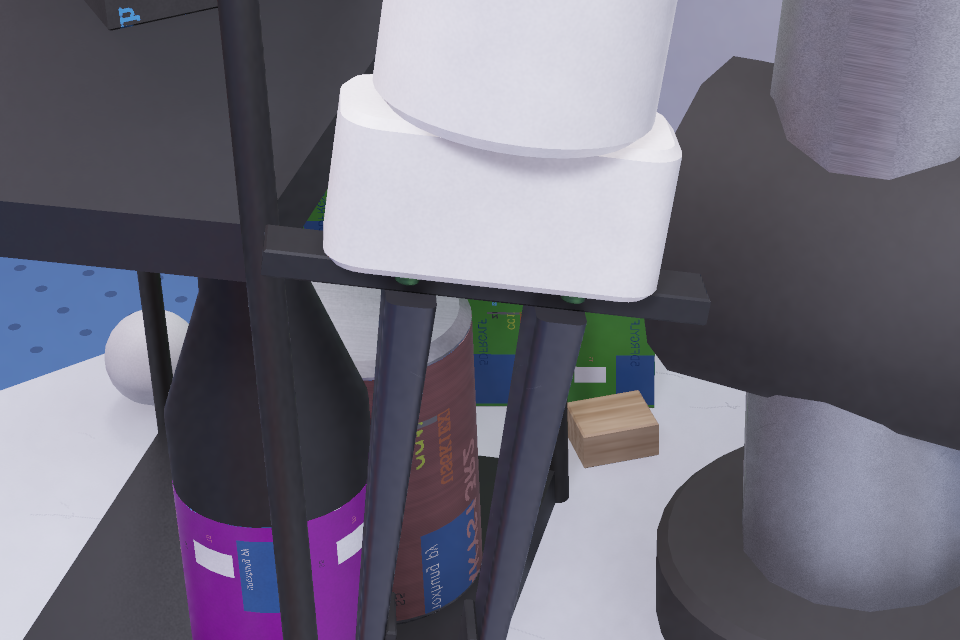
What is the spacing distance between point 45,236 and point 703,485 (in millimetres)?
360

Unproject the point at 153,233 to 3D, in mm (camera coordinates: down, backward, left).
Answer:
(-20, -518, 74)

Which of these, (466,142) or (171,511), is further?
(171,511)

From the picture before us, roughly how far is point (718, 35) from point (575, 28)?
54.04 inches

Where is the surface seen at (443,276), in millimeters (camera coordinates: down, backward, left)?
(-9, -457, 7)

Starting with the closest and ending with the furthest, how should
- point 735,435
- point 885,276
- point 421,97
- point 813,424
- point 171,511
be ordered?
point 421,97, point 885,276, point 813,424, point 171,511, point 735,435

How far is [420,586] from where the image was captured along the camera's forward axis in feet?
2.581

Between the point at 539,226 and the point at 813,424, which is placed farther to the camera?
the point at 813,424

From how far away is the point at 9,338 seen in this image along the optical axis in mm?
2194

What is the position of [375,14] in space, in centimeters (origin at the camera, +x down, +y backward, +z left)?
(-8.1, -60.6, 2.8)

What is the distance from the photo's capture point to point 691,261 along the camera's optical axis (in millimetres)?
714

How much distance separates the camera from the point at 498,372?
92.9 centimetres

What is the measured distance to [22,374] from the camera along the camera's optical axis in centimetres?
213.8

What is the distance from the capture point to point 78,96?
57.0 centimetres

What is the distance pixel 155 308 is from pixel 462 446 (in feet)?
0.547

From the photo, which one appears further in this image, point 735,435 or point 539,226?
point 735,435

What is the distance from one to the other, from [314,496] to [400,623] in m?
0.152

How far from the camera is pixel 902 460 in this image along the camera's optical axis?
2.402ft

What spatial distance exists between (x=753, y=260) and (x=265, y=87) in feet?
0.823

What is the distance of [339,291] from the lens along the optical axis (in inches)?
30.60

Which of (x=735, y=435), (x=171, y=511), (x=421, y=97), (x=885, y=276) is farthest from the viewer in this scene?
(x=735, y=435)

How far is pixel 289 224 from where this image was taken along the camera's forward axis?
0.530 metres

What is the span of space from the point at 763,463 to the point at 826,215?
105mm
